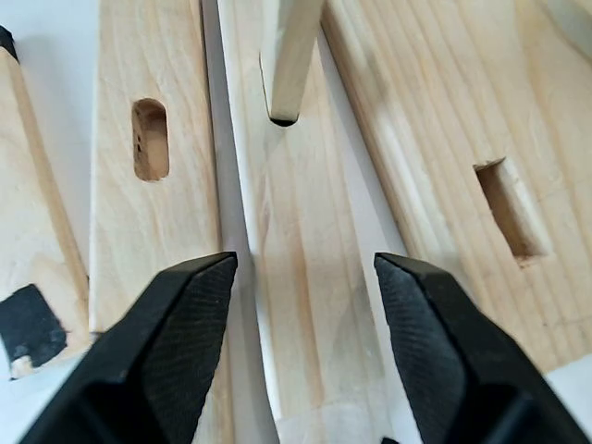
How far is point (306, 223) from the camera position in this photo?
3.91 inches

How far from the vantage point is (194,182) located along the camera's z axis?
0.343ft

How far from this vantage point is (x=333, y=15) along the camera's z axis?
124 mm

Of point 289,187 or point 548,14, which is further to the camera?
point 548,14

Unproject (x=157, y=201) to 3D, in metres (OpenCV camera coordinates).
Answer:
(-0.052, -0.015, 0.101)

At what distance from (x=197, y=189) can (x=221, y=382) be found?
0.229ft

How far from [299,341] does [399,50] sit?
4.82 inches

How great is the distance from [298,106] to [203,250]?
0.200ft

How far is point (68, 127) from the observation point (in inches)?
4.66

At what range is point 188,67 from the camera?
114mm

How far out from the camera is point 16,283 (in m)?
0.094

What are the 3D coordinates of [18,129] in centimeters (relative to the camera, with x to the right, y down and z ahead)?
(-10.9, -4.4, 10.6)

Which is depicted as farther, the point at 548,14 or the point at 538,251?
the point at 548,14

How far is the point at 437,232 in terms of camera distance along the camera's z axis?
0.103 m

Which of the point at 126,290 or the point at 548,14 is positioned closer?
the point at 126,290

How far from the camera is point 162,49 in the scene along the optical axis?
0.114m

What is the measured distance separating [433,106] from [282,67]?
6.7cm

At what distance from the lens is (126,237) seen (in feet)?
0.317

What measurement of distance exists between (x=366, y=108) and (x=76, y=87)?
128 mm

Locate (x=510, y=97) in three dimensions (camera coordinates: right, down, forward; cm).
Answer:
(8.7, -6.1, 11.7)

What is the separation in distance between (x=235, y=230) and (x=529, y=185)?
11.7 centimetres
